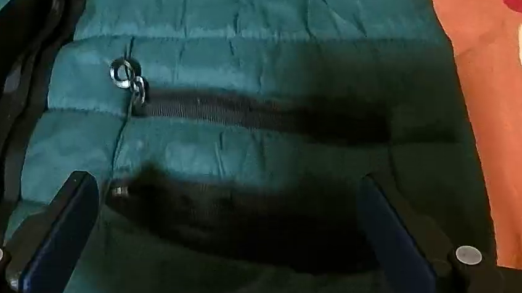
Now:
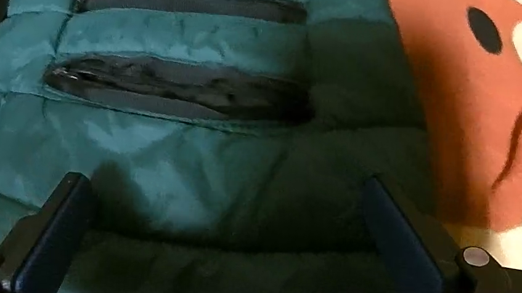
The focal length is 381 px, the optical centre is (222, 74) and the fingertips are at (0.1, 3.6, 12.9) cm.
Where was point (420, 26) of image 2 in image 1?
[488, 128]
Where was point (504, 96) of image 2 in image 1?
out of view
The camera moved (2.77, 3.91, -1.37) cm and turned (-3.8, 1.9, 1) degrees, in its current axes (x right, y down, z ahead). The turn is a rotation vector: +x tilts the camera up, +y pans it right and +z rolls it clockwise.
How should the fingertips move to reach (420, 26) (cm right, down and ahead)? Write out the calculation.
Same point in image 1: (488, 128)
Lens distortion: too large to triangulate
Depth by eye: about 17.8 cm
Right of the camera: about 10.3 cm
Down from the camera: about -2.5 cm
From the fingertips = (right, down, depth) - fingertips = (10.3, -2.5, 17.8) - (0.1, 3.6, 12.9) = (10.2, -6.1, 4.9) cm
Between the fingers? no
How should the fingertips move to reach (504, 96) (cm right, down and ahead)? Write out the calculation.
Same point in image 1: out of view, so can't triangulate
Depth by eye: about 16.0 cm
Right of the camera: about 14.9 cm
Down from the camera: about 1.2 cm
From the fingertips = (right, down, depth) - fingertips = (14.9, 1.2, 16.0) - (0.1, 3.6, 12.9) = (14.8, -2.4, 3.1) cm
Between the fingers? no
